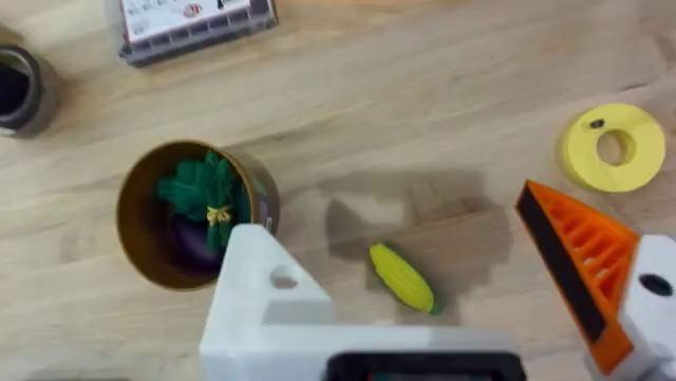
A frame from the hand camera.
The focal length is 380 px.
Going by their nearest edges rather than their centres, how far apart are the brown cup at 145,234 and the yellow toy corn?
About 103 mm

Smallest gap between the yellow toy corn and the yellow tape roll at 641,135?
About 183 mm

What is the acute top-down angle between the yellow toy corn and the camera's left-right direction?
About 46°

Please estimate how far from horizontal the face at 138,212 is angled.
About 76°

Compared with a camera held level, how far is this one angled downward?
About 79°

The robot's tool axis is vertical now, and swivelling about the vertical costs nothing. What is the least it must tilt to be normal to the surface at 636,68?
About 0°

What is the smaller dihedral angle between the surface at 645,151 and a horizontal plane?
About 7°

